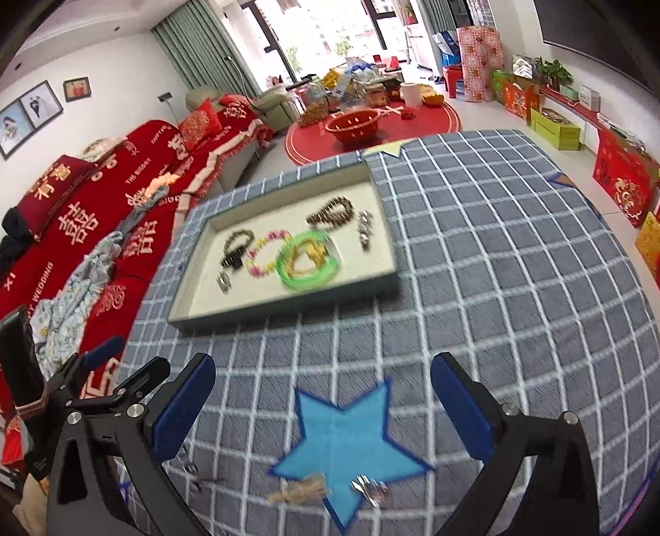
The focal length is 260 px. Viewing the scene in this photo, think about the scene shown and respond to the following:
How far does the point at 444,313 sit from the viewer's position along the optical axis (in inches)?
8.15

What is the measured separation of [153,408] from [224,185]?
65.12 inches

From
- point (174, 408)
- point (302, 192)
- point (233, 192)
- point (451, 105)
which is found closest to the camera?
point (174, 408)

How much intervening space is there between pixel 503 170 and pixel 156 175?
1989mm

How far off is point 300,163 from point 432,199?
23.10 inches

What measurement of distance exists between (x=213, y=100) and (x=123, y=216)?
1700 mm

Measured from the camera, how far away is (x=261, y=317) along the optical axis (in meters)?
0.27

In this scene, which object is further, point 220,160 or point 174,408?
point 220,160

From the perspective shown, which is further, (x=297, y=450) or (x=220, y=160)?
(x=220, y=160)

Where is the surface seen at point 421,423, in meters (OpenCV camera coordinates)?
(0.070, 0.116, 0.158)

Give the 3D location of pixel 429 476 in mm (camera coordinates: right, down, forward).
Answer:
(74, 149, 128)

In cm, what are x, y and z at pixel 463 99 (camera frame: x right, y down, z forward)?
(129.6, -165.0, 183.1)

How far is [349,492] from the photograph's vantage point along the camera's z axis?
0.453 feet

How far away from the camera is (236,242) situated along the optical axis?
0.38 metres

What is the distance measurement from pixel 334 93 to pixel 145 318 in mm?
1244

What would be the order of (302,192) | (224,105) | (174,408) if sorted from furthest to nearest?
(224,105)
(302,192)
(174,408)

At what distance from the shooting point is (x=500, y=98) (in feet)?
5.08

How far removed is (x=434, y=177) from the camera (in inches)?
12.95

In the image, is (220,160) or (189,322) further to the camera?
(220,160)

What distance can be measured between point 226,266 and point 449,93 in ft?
9.02

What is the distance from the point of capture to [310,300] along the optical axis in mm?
240

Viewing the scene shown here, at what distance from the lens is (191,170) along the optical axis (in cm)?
129.4

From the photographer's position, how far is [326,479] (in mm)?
150
